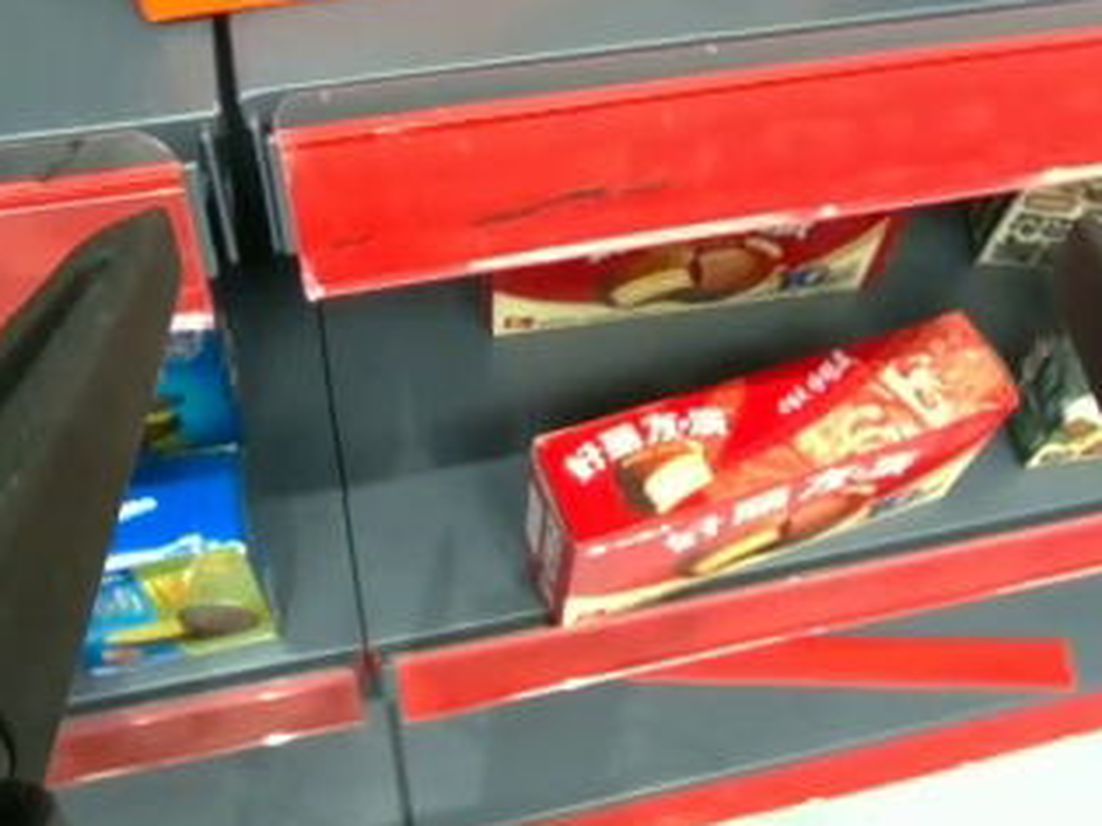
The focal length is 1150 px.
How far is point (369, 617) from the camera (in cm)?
58.7
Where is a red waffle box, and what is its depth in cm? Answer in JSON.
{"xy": [746, 467], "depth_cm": 53.8}
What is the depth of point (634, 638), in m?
0.615
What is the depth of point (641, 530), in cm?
52.2
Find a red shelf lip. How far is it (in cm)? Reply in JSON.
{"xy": [446, 194], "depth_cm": 25.9}
